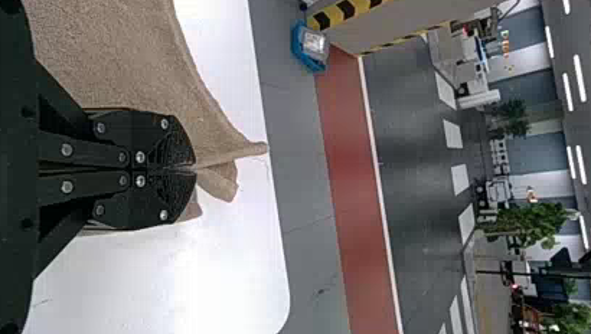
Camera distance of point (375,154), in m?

3.089 m

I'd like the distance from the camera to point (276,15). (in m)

2.004 m

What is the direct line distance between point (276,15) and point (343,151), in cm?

114.6 cm

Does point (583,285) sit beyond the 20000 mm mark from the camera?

No

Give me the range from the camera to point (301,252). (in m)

1.950 m

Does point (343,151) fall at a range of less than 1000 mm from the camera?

No

